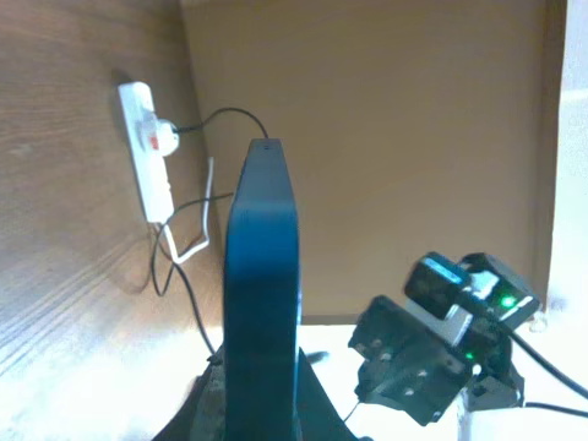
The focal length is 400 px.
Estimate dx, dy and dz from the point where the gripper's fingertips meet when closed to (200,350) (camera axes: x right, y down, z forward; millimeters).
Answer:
(-182, 228, 691)

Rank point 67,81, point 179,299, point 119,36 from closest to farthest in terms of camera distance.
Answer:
point 67,81, point 119,36, point 179,299

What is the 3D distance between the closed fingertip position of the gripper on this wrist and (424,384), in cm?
28.3

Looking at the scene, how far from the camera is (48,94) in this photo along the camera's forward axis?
39.4 centimetres

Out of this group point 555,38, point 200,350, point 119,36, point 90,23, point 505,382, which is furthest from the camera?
point 555,38

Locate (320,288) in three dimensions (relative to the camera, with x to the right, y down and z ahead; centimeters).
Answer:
(6.8, 18.1, 106.7)

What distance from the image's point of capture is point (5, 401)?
304mm

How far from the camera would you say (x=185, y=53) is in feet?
2.895

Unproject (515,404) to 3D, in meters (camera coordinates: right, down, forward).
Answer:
(0.219, 0.183, 0.406)

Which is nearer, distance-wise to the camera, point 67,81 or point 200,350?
point 67,81

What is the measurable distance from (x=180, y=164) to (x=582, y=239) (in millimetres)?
2563

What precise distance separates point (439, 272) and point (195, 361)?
579 mm

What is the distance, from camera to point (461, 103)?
904mm

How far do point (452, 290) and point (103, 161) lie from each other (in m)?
0.425

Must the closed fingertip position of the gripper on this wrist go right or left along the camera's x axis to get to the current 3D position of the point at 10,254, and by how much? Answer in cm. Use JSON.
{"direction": "left", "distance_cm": 23.6}

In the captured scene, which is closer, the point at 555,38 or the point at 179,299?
the point at 179,299

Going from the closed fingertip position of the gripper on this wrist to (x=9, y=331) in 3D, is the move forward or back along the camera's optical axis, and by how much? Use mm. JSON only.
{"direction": "forward", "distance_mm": 220}

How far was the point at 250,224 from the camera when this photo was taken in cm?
6.2

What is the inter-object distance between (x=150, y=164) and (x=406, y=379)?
446mm

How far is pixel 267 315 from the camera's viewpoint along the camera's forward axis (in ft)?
0.194

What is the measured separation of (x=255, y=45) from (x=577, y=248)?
95.72 inches

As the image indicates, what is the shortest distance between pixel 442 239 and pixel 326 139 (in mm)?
377

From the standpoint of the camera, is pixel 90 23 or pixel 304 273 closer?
pixel 90 23

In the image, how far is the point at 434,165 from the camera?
946 millimetres

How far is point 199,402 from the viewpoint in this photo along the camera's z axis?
2.51 inches

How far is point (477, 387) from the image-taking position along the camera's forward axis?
0.413 meters

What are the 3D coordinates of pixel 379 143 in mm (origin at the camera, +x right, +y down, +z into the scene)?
(196, -179, 942)
